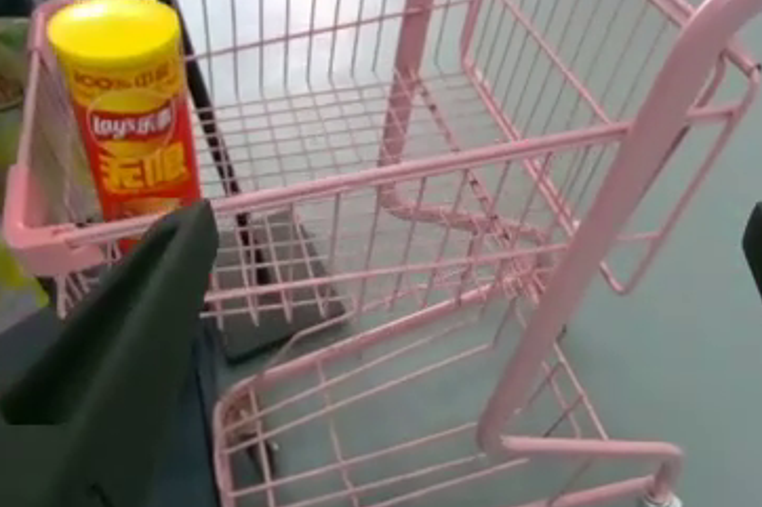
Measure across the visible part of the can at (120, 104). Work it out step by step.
Actual span ≈ 6.3 cm
Endpoints: (74, 111), (186, 96)
Span in pixels = √((186 - 74)² + (111 - 96)²) = 113 px
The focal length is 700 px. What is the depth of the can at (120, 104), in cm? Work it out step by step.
Distance from the camera = focal length × actual span / span in pixels = 700 × 6.3 / 113 = 39.0 cm
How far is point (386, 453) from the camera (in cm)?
106.8
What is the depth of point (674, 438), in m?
1.129
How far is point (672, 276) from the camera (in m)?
1.336
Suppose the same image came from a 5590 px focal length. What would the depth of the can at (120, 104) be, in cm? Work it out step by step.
Distance from the camera = focal length × actual span / span in pixels = 5590 × 6.3 / 113 = 311.7 cm
